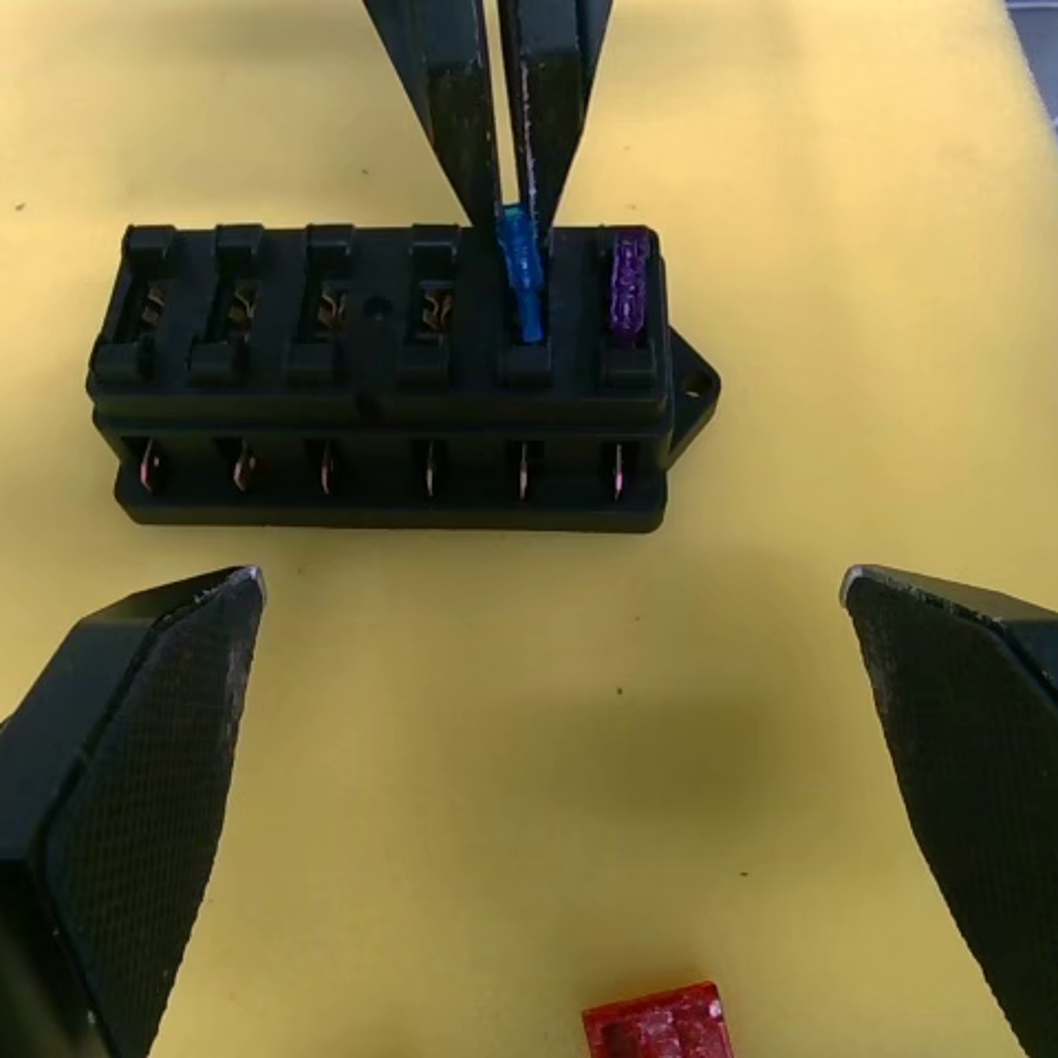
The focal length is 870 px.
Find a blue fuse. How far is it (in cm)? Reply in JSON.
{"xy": [514, 225], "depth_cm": 12.8}
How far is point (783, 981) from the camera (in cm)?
11.2
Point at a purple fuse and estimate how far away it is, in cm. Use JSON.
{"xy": [633, 243], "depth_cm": 13.2}
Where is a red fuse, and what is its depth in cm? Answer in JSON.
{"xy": [677, 1023], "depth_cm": 10.9}
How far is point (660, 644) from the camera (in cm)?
13.5
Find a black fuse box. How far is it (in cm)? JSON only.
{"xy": [338, 375], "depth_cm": 12.8}
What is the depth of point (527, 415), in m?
0.13
